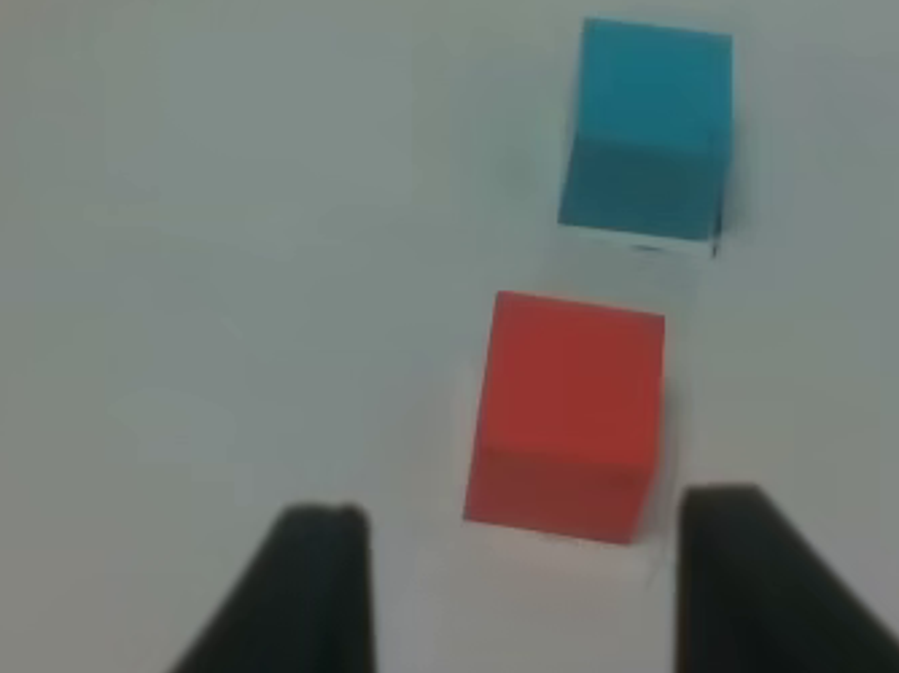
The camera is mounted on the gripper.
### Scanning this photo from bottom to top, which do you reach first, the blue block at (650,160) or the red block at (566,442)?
the red block

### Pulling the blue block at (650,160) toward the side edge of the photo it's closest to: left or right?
right

